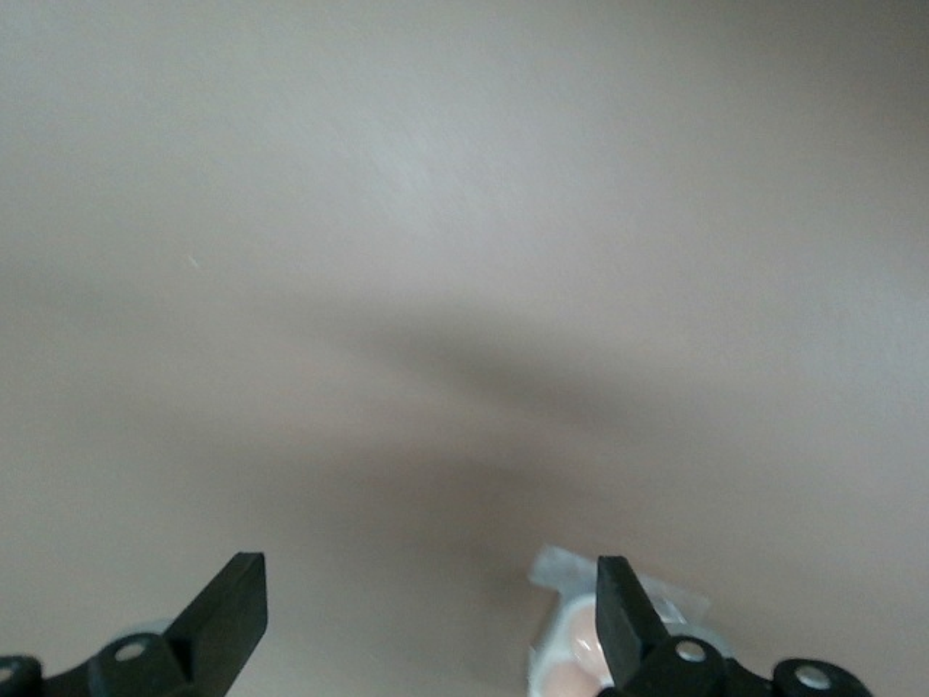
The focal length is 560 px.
Determine how far the end effector tips are from the egg at (582, 628). Report lengths in cm.
24.5
